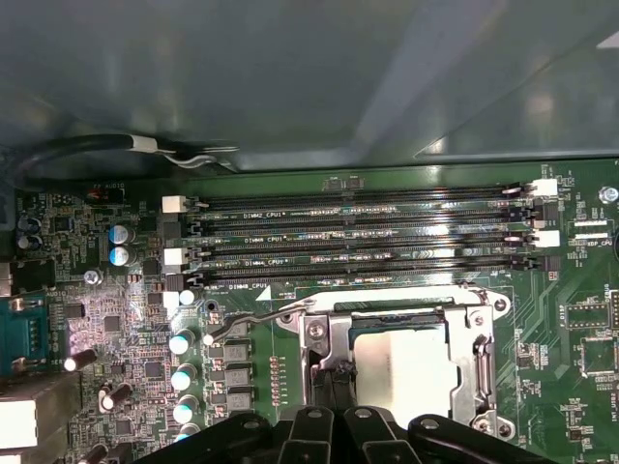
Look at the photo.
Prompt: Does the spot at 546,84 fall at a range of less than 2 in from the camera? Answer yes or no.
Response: no

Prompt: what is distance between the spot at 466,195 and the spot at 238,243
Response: 4.0 in

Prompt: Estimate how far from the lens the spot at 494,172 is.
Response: 6.6 in

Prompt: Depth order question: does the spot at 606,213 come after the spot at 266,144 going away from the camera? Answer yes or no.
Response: yes

